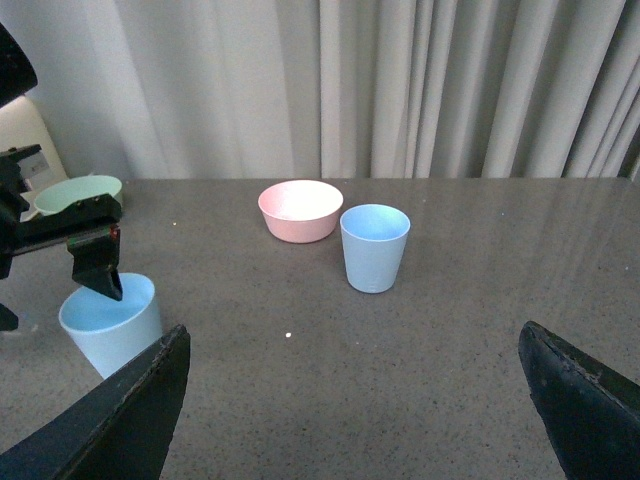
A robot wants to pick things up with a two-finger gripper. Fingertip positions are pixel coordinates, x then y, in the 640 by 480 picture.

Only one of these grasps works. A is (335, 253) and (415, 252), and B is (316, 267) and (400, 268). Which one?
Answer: A

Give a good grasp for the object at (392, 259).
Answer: [[334, 240], [412, 246]]

